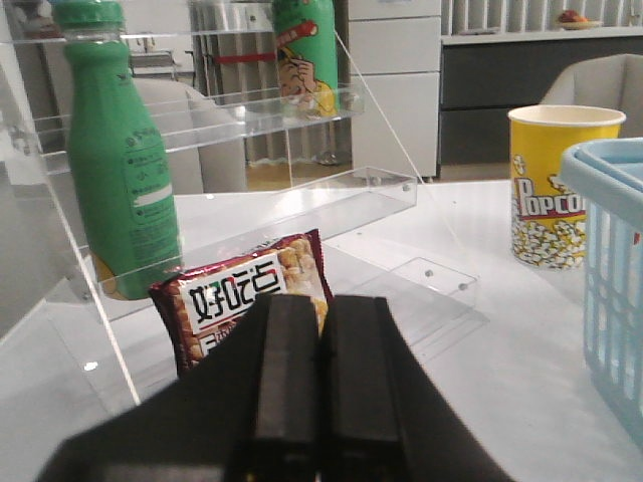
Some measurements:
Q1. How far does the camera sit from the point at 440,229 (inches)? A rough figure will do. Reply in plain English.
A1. Roughly 29 in.

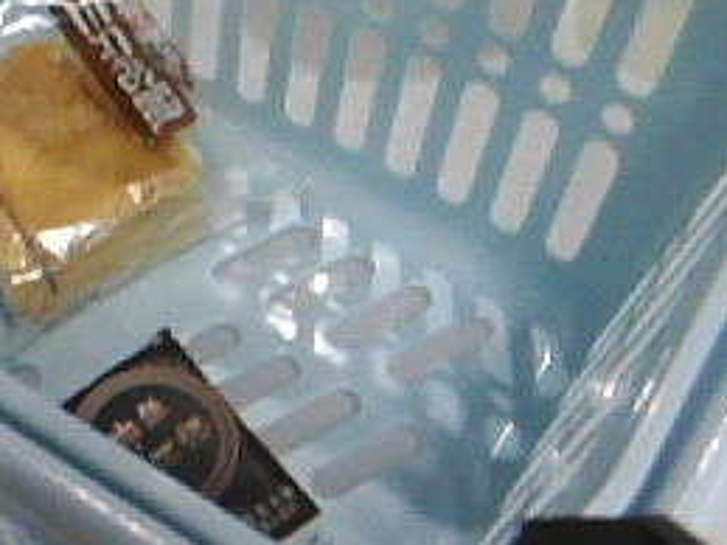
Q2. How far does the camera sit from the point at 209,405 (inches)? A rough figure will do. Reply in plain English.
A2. Roughly 15 in.

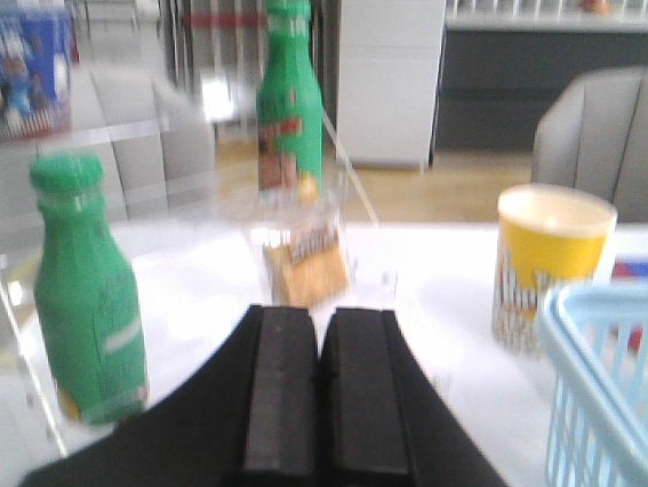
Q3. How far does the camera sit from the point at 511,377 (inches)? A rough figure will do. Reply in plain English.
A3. Roughly 25 in.

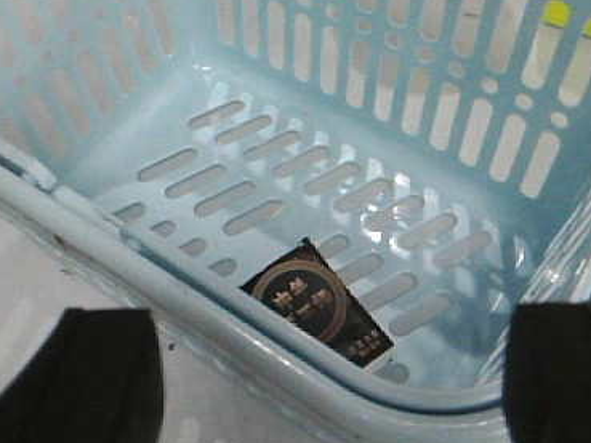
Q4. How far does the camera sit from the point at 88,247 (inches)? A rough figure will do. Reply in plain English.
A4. Roughly 10 in.

